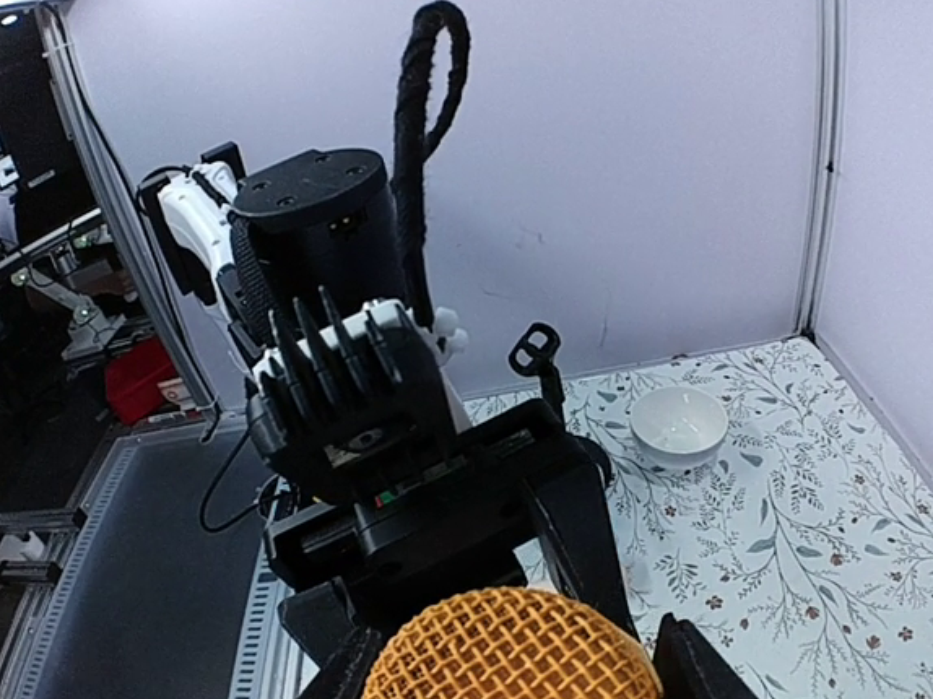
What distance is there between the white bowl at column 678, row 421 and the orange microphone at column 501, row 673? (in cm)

63.4 centimetres

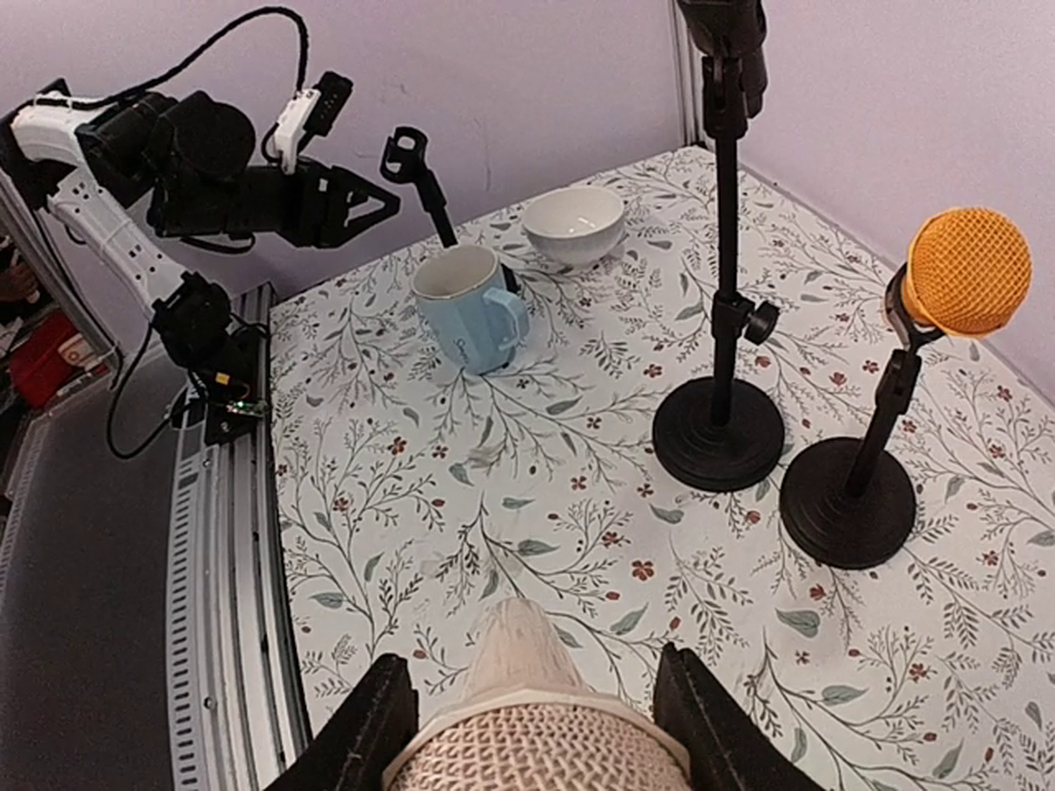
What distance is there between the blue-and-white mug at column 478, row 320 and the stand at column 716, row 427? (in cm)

22.4 centimetres

